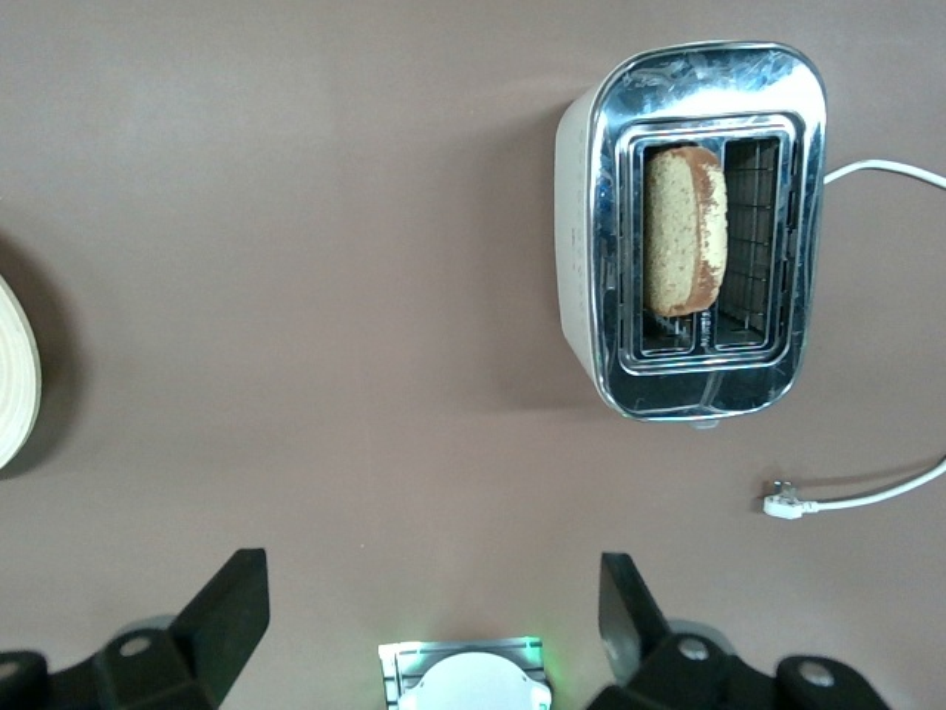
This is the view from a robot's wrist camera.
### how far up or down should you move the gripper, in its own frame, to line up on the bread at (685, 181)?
0.145 meters up

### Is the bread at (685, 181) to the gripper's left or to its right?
Right

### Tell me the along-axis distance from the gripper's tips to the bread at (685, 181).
Roughly 0.201 meters

